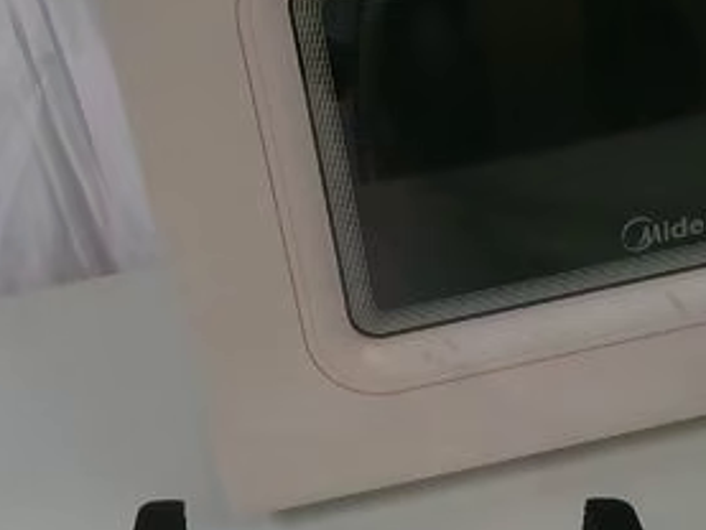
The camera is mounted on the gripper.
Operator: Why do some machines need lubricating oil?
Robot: Oil reduces friction and wear between their moving parts.
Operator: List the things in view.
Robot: Microwave, pale surface, whitish translucent material, two black gripper tips
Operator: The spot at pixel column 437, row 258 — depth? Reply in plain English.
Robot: The estimated depth of the spot at pixel column 437, row 258 from the camera is 13.4 in.
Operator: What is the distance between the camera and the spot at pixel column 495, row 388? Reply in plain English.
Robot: Looking through the camera, the spot at pixel column 495, row 388 is about 14.1 in away.
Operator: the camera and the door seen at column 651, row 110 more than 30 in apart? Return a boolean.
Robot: false
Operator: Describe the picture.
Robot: A tilted close-up shows the lower left part of a pale microwave with a dark window, on a light surface, with two black gripper tips at the bottom edge.
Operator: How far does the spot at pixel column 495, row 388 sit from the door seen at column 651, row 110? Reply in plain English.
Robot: The Euclidean distance from the door seen at column 651, row 110 to the spot at pixel column 495, row 388 measures 4.3 in.
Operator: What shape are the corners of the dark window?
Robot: Rounded
